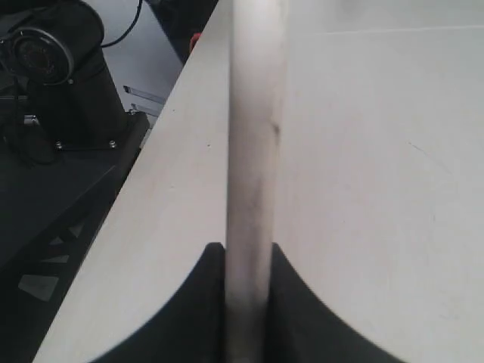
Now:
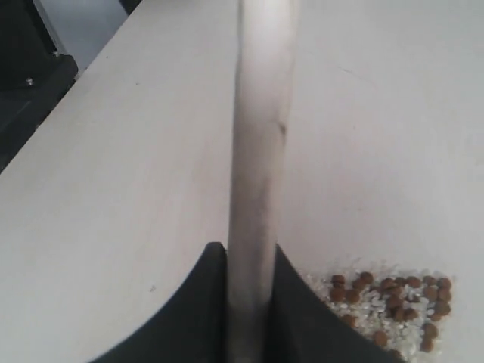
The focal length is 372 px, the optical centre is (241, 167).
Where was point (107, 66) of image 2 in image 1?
[175, 122]
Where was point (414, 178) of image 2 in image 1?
out of view
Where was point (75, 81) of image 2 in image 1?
[146, 137]
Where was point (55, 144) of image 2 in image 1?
[140, 212]
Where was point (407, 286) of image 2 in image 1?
out of view
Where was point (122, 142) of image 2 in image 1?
[205, 214]
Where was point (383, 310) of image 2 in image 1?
out of view
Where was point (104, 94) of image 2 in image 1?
[178, 155]
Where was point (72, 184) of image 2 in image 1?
[164, 259]
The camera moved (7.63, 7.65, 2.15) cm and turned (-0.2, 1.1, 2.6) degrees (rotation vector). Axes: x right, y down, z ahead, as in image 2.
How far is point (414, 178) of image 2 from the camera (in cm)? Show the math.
Match in image 1: out of view, so can't triangulate
Estimated depth ≈ 29.5 cm
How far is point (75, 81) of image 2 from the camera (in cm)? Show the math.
Match in image 1: (146, 137)
Lens distortion: small
Without the rotation = (146, 137) rotated by (0.2, -1.1, -2.6) degrees = (137, 140)
Disparity in x = 137 - 75 = 62 px
Pixels from centre = 137 - 241 = -104 px
Depth = (focal length · move right - pixels from centre · move ahead) / disparity = (372 · 7.63 - (-104) · 2.15) / 62 = (2838.36 - (-223.6)) / 62 = 3061.96 / 62 = 49.4 cm
